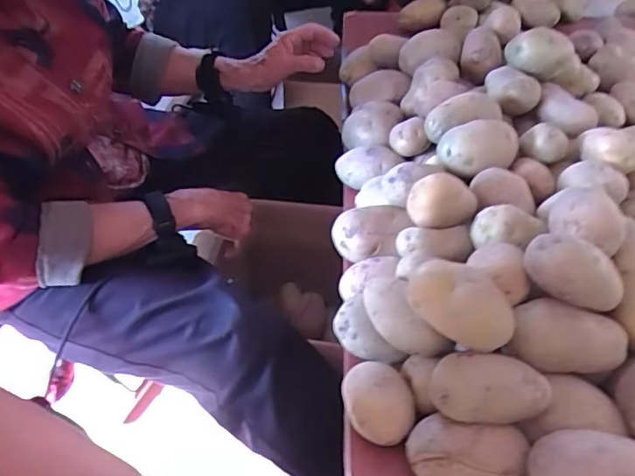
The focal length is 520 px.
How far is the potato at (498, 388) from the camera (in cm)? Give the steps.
Opposite edges: (429, 385), (551, 392)
Physical span ≈ 8.5 cm
Span in the image = √((551 − 429)² + (392 − 385)²) = 122 px
Distance from the camera = focal length × physical span / span in the image = 520 × 8.5 / 122 = 36.2 cm
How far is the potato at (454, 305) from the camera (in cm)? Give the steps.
Opposite edges: (412, 272), (511, 338)
Physical span ≈ 8.5 cm
Span in the image = √((511 − 412)² + (338 − 272)²) = 119 px
Distance from the camera = focal length × physical span / span in the image = 520 × 8.5 / 119 = 37.1 cm
